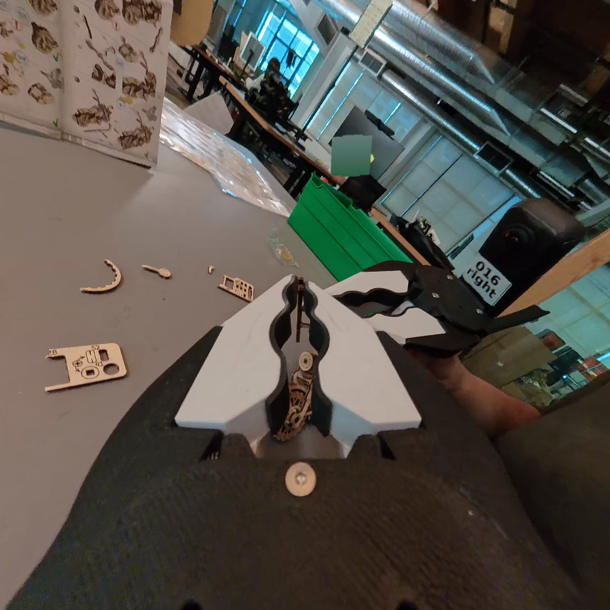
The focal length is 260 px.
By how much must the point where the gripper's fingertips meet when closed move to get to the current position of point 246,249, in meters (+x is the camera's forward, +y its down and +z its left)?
(0.184, -0.059, 0.077)

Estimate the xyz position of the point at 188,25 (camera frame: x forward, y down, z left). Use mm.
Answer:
(306, -333, 139)

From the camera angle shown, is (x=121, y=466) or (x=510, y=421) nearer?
(x=121, y=466)

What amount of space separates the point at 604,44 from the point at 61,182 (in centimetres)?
455.6

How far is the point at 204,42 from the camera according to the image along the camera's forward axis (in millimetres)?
3846

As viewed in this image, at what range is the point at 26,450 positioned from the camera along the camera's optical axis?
0.10 metres

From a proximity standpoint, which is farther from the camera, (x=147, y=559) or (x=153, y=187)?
(x=153, y=187)

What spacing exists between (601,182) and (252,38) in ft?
15.85

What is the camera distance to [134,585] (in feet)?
0.12

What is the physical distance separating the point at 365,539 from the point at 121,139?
38.5cm

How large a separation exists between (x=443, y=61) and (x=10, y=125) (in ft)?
18.42

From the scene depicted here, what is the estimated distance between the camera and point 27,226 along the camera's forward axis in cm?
16.5

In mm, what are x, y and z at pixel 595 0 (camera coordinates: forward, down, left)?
(2283, -2714, -2595)

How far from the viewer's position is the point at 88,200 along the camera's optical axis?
0.21 m

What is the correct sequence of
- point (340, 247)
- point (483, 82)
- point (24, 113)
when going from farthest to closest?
point (483, 82)
point (340, 247)
point (24, 113)

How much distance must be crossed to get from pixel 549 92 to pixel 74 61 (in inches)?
195.03

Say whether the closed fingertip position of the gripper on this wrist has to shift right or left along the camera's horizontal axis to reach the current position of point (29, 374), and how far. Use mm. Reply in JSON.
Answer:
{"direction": "left", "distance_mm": 127}

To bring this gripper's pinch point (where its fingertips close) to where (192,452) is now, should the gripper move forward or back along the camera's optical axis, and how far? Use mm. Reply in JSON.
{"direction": "back", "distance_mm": 95}

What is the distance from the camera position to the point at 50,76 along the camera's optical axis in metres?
0.22

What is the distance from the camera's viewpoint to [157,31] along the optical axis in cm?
26.6

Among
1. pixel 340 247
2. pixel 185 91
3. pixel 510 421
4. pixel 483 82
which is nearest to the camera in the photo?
pixel 510 421

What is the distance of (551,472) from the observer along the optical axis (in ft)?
0.62

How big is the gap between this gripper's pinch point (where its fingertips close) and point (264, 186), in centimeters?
52.3

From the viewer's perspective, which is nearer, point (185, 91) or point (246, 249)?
point (246, 249)

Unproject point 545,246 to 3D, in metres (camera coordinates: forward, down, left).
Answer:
(0.165, -0.038, -0.155)

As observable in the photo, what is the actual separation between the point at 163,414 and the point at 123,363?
0.10 metres

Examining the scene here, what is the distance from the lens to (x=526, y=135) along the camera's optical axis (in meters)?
3.76
